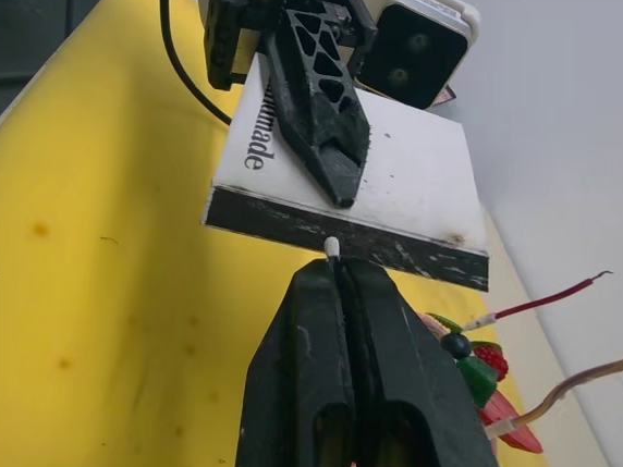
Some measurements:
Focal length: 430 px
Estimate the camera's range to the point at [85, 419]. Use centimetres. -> ~14.9 cm.
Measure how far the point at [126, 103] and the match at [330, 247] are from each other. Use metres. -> ~0.206 m.
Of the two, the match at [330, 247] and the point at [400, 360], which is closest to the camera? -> The point at [400, 360].
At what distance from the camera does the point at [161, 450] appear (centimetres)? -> ~16.3 cm.
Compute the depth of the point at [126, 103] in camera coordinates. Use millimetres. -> ~254 mm.
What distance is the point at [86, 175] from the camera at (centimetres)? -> ~20.4 cm.
